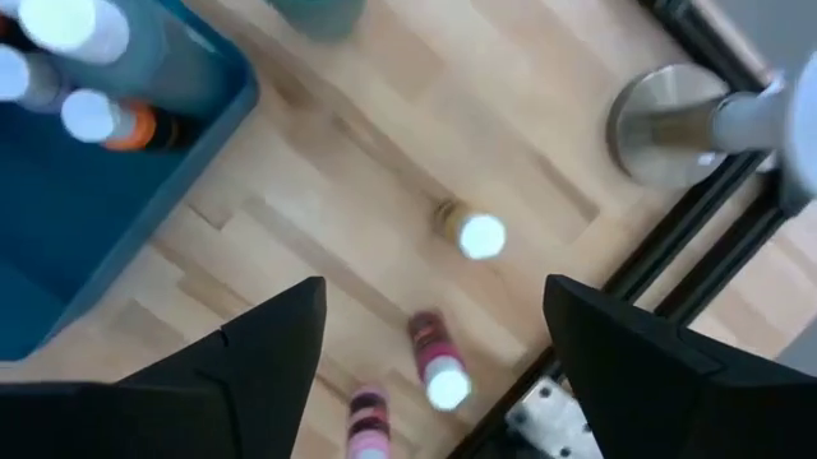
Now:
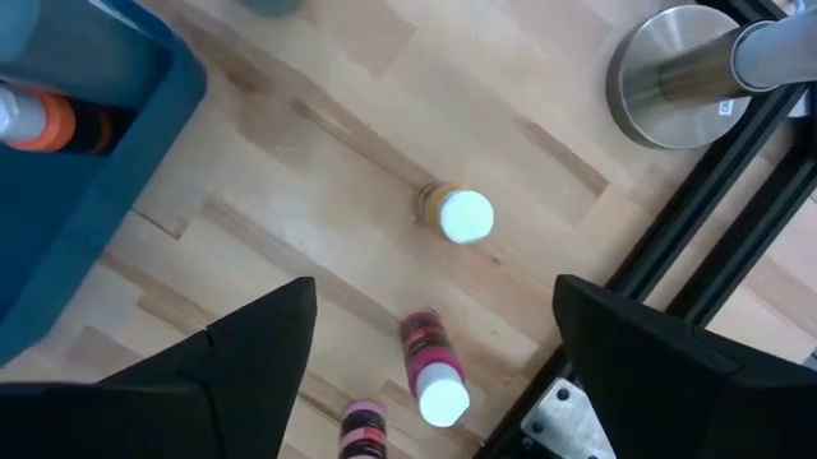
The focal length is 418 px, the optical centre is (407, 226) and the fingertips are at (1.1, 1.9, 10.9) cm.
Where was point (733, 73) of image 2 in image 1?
[711, 132]
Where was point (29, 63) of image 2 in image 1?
[149, 85]
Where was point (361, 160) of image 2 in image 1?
[388, 173]
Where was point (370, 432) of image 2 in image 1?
[377, 411]
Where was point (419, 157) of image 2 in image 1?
[440, 175]
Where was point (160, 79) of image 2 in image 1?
[233, 95]
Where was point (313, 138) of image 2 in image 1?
[346, 151]
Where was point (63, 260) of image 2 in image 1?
[128, 243]
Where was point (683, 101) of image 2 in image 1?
[670, 148]
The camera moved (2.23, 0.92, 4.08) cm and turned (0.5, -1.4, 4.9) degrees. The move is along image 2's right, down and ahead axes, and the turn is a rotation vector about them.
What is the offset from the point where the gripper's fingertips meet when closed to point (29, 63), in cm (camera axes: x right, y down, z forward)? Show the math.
Same point in image 1: (149, 85)
Lens distortion: small
Corrected for the turn = (149, 85) rotated by (-0.5, 1.4, -4.9) degrees = (153, 113)
Parallax in x = 153 - 29 = 124 px
Pixels from centre = 153 - 407 = -254 px
Depth = (focal length × move right - pixels from centre × move ahead) / parallax = (418 × 2.23 - (-254) × 4.08) / 124 = (932.14 - (-1036.32)) / 124 = 1968.46 / 124 = 15.9 cm
Right of the camera ≈ -14.5 cm
Down from the camera ≈ -6.3 cm
From the fingertips = (right, down, depth) - fingertips = (-14.5, -6.3, 15.9) - (1.1, 1.9, 10.9) = (-15.6, -8.2, 5.0) cm
Would closing now pinch that exact spot? no
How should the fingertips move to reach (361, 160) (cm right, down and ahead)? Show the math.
Same point in image 1: (388, 173)
Lens distortion: small
Corrected for the turn = (388, 173) rotated by (-0.5, 1.4, -4.9) degrees = (394, 178)
Parallax in x = 394 - 361 = 33 px
Pixels from centre = 394 - 407 = -13 px
Depth = (focal length × move right - pixels from centre × move ahead) / parallax = (418 × 2.23 - (-13) × 4.08) / 33 = (932.14 - (-53.04)) / 33 = 985.18 / 33 = 29.9 cm
Right of the camera = (x - centre x) × depth / focal length = (361 - 407) × 29.9 / 418 = -3.3 cm
Down from the camera = (y - centre y) × depth / focal length = (160 - 226) × 29.9 / 418 = -4.7 cm
From the fingertips = (right, down, depth) - fingertips = (-3.3, -4.7, 29.9) - (1.1, 1.9, 10.9) = (-4.4, -6.6, 19.0) cm
Would closing now pinch that exact spot? no
